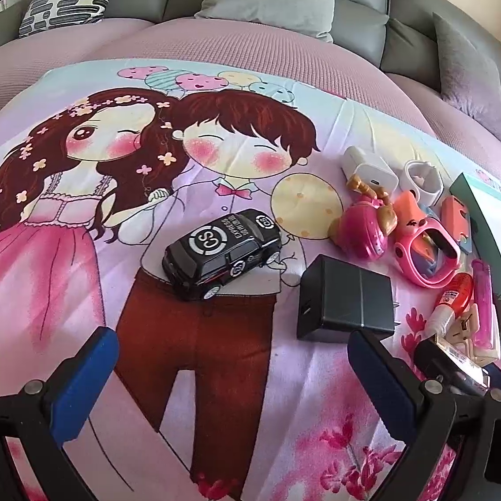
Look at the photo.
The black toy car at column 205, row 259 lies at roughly 5.2 inches from the camera.
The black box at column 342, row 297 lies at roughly 5.1 inches from the camera.
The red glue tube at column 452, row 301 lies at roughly 5.9 inches from the camera.
